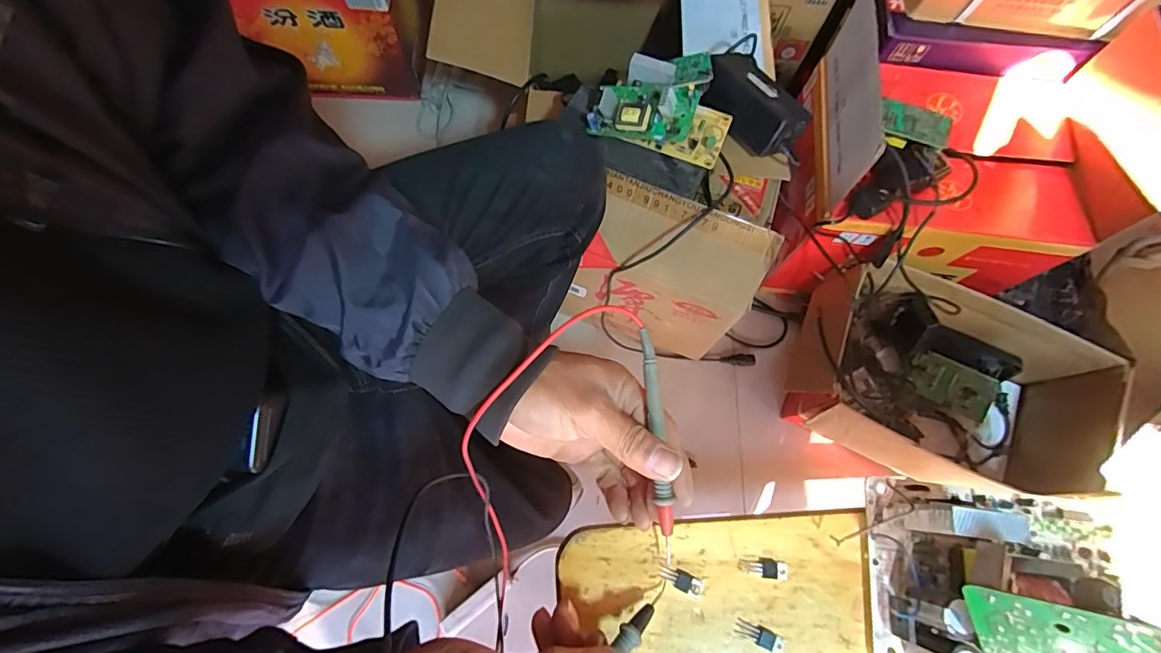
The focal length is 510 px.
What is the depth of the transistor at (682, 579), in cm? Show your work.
Endpoints: (661, 569), (702, 591)
Real size: about 3.0 cm
Size in pixels = sqrt((702 - 661)^2 + (591 - 569)^2) = 47 px
Distance = focal length * real size / size in pixels = 510 * 3.0 / 47 = 32.6 cm
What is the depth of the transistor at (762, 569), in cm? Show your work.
Endpoints: (737, 563), (787, 571)
Real size: about 3.2 cm
Size in pixels = sqrt((787 - 737)^2 + (571 - 563)^2) = 51 px
Distance = focal length * real size / size in pixels = 510 * 3.2 / 51 = 32.0 cm
